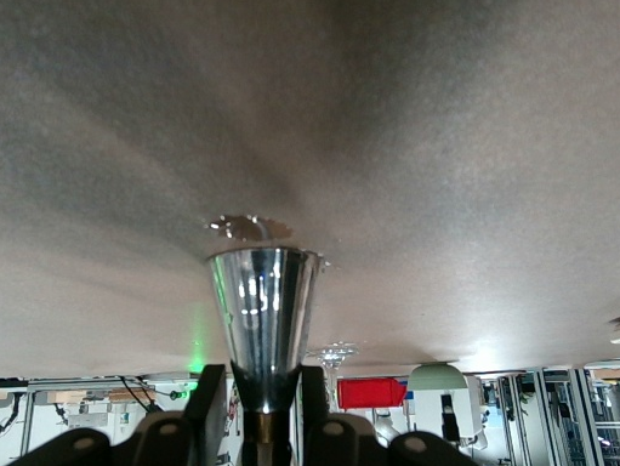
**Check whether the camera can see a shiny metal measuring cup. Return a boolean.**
True

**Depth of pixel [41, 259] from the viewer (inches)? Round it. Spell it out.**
Six inches.

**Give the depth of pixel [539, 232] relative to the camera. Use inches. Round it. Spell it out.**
Six inches.

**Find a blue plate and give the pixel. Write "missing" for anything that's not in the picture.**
missing

